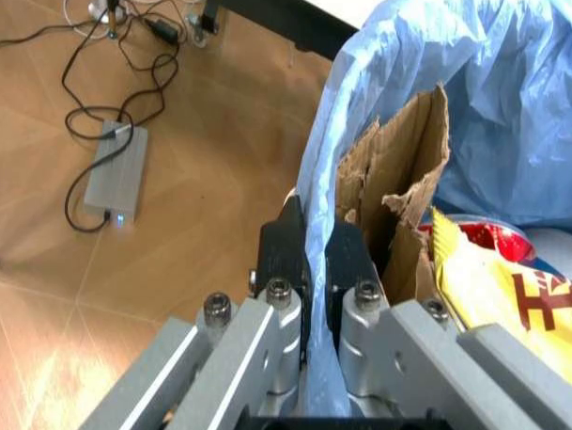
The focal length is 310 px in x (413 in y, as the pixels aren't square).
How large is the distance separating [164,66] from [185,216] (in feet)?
1.752

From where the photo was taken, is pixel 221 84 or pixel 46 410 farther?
pixel 221 84

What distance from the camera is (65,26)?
3.699 ft

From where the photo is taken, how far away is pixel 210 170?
1.110 metres

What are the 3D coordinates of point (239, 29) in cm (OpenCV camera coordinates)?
(-23.3, -68.4, 149.4)

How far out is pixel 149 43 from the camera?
1243 millimetres

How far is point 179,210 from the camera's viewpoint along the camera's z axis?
1.005 meters

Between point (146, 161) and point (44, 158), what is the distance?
290 millimetres

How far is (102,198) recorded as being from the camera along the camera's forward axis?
0.892 metres

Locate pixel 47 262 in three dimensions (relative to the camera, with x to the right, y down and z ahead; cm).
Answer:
(-65.1, 9.6, 80.9)

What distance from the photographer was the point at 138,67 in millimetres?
1174

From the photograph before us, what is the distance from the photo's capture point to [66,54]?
108.2cm

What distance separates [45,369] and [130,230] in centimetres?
33.5

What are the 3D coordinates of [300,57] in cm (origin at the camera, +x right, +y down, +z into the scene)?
(7.1, -60.9, 157.8)

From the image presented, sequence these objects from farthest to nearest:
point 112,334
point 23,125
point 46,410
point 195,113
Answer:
point 195,113 → point 23,125 → point 112,334 → point 46,410

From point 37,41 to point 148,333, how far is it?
901 mm

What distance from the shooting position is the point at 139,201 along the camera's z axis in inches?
38.08

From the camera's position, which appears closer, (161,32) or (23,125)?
(23,125)

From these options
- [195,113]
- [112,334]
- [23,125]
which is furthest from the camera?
[195,113]

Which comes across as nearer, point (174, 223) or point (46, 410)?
point (46, 410)

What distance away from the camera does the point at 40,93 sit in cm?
98.9

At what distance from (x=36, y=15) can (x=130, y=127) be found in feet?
1.747

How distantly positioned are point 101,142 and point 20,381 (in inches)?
21.06
